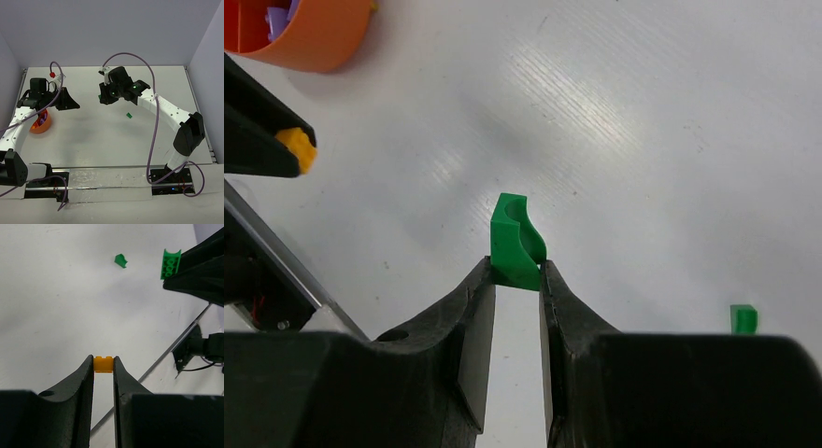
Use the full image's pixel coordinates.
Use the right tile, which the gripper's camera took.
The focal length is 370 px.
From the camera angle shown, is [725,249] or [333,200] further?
[333,200]

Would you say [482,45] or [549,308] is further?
[482,45]

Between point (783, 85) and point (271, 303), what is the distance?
0.577 m

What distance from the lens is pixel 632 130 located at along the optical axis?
0.322 metres

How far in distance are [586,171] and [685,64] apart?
12.0cm

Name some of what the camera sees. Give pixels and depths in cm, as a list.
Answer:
- small yellow-orange brick [297, 149]: 17.0 cm
- bowl [312, 42]: 33.6 cm
- green brick [517, 238]: 12.2 cm

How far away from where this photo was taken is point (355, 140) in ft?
1.328

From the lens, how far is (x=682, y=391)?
0.100 ft

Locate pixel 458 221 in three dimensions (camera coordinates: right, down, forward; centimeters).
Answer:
(-7.4, 0.0, 37.6)

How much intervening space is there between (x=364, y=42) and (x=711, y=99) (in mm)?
354

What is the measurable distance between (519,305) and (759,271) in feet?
0.926

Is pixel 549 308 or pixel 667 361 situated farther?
pixel 549 308

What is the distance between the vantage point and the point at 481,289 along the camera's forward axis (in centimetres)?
11.0

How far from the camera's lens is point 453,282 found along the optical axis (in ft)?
1.253

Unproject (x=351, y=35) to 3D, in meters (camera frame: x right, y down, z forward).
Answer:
(-0.178, -0.186, 0.362)

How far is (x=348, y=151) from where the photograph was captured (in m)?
0.408

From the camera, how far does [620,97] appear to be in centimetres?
32.3

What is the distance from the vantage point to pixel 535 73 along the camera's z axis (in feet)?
1.125
